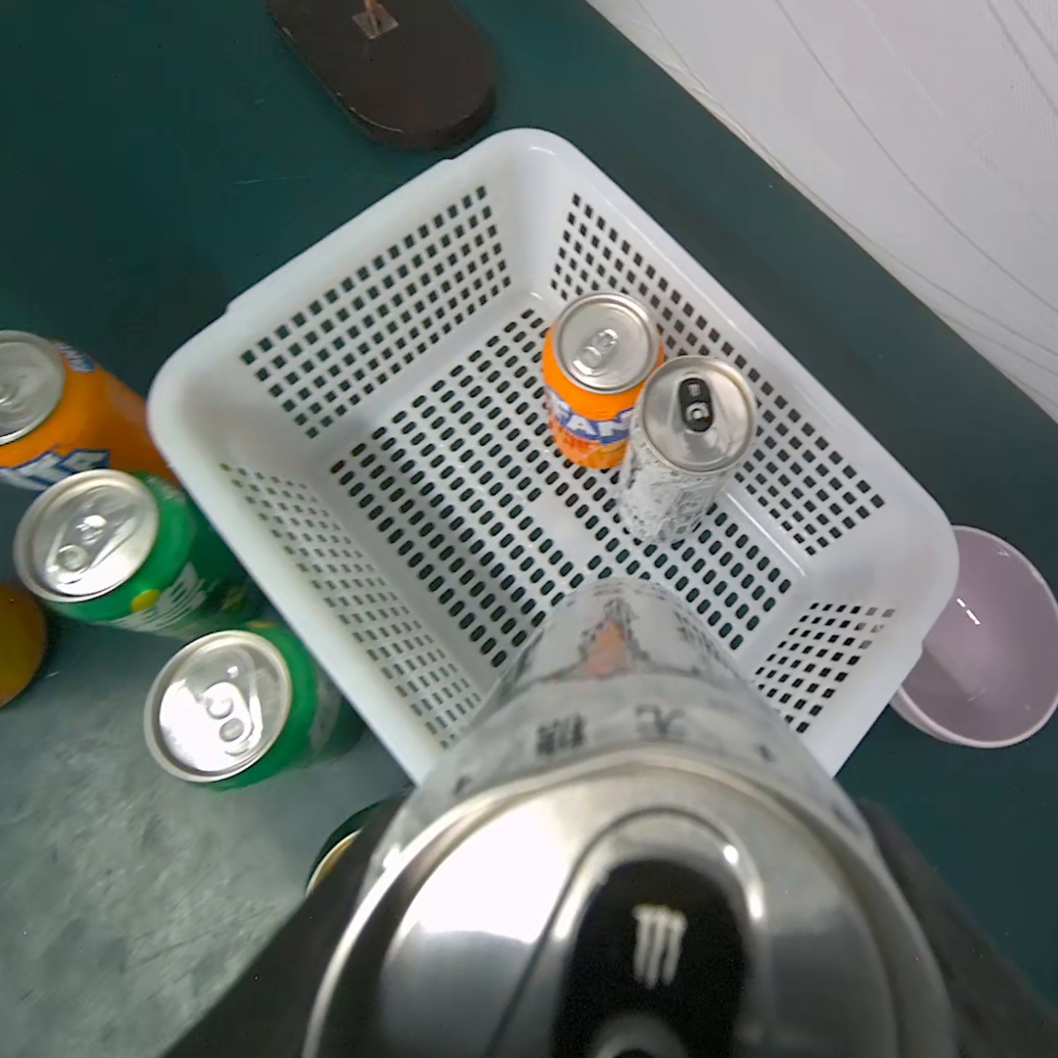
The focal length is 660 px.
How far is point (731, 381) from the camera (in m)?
0.301
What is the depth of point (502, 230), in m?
0.419
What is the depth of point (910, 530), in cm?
34.5
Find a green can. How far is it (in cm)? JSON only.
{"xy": [117, 550], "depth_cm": 28.6}
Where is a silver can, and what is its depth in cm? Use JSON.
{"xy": [694, 413], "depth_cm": 29.7}
